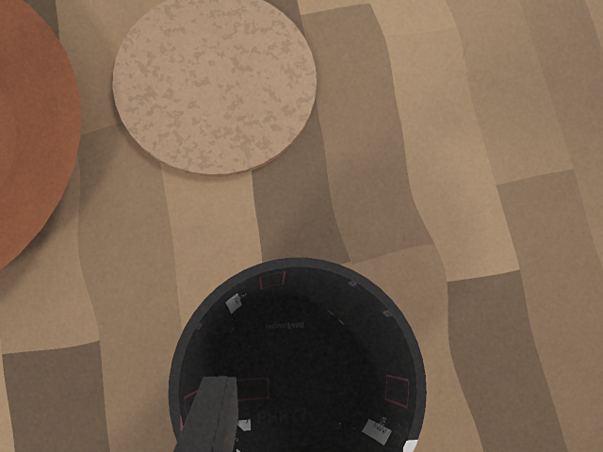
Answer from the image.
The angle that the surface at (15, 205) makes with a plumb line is 60 degrees.
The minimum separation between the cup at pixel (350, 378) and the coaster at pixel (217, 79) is 5.9 centimeters.
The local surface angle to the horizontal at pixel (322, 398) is 0 degrees.
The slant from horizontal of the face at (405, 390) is 88 degrees.
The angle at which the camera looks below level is 77 degrees.
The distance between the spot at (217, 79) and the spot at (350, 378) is 15.2 centimeters.
